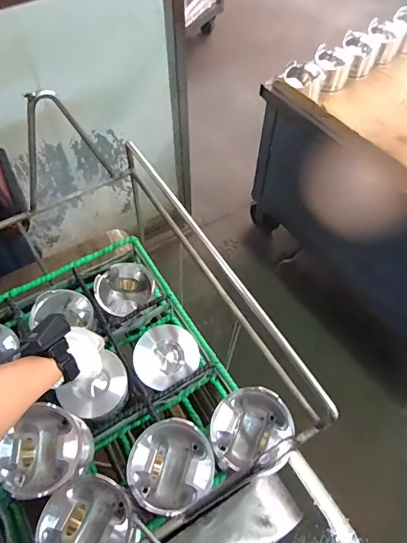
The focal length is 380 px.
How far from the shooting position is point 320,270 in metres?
1.505

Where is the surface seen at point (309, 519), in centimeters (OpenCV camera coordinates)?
(33.1, 77.7, 115.9)

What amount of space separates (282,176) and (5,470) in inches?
49.85

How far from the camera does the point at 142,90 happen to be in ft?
3.932

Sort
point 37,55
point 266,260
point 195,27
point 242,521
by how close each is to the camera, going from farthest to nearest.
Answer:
1. point 195,27
2. point 266,260
3. point 37,55
4. point 242,521

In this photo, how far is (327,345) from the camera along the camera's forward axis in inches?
57.37

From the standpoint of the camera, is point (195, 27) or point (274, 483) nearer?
point (274, 483)

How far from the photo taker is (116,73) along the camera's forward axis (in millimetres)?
1113

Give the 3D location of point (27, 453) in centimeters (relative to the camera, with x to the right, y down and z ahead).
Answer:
(-24.6, 25.6, 51.9)

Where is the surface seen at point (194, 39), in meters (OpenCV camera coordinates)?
(-0.057, -1.462, 2.470)

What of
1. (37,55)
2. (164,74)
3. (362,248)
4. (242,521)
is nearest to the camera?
(242,521)

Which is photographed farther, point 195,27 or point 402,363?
point 195,27

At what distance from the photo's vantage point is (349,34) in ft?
4.072

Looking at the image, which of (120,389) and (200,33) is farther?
(200,33)

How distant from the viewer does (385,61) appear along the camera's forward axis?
1.306m

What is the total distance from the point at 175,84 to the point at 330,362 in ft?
3.662

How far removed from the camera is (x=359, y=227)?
1.348m

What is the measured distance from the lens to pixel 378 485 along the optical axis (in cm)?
122.6

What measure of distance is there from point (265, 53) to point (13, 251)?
2212 millimetres

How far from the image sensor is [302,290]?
1.550 meters

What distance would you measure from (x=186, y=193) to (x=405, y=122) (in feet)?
2.669

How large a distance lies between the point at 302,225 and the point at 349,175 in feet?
0.927

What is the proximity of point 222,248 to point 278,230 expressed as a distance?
0.881 ft
